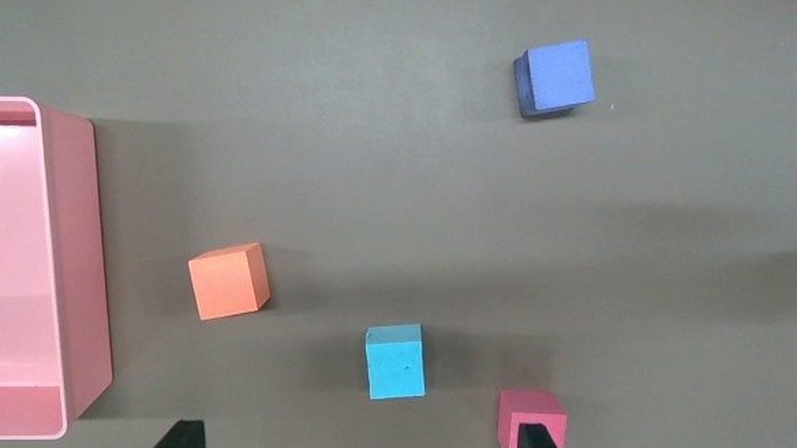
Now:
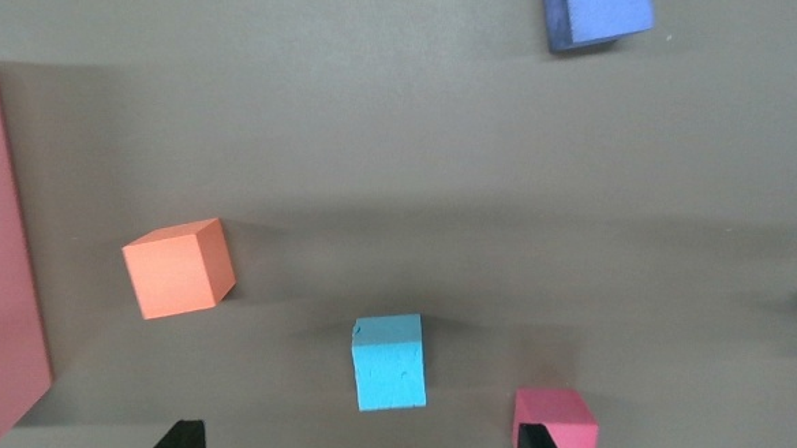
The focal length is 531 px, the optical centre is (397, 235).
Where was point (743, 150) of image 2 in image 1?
[675, 193]
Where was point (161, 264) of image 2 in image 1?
[218, 274]
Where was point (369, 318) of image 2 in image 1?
[378, 327]
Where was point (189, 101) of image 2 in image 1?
[242, 150]
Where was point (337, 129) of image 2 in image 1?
[357, 173]
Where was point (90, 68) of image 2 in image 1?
[167, 125]
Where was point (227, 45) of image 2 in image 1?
[274, 109]
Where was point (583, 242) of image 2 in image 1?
[552, 265]
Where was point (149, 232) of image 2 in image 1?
[204, 253]
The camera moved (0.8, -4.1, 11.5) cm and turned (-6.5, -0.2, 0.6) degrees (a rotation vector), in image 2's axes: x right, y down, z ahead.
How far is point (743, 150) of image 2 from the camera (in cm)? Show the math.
In image 1: (675, 193)
Lens distortion: small
Corrected for the turn = (675, 193) rotated by (6.5, 0.2, -0.6) degrees = (681, 128)
Disparity in x = 681 - 743 = -62 px
Pixels from centre = 681 - 397 = 284 px
Depth = (focal length * move right - pixels from centre * move ahead) / disparity = (531 * 0.8 - 284 * 11.5) / (-62) = (424.8 - 3266) / (-62) = -2841.2 / (-62) = 45.8 cm
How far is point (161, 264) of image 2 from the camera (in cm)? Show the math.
In image 1: (218, 274)
Lens distortion: small
Corrected for the turn = (218, 274) rotated by (6.5, 0.2, -0.6) degrees = (221, 216)
Disparity in x = 221 - 161 = 60 px
Pixels from centre = 221 - 397 = -176 px
Depth = (focal length * move right - pixels from centre * move ahead) / disparity = (531 * 0.8 - (-176) * 11.5) / 60 = (424.8 - (-2024)) / 60 = 2448.8 / 60 = 40.8 cm
